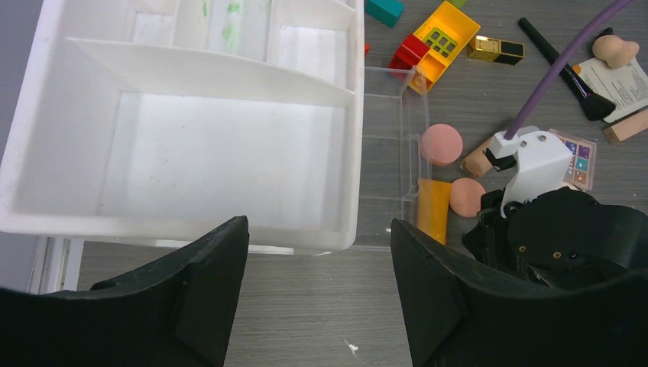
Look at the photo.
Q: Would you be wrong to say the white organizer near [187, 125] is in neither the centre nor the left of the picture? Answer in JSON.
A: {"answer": "yes"}
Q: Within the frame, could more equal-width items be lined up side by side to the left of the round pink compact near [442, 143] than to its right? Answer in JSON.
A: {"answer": "yes"}
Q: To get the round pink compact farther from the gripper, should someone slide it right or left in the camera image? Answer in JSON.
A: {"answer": "right"}
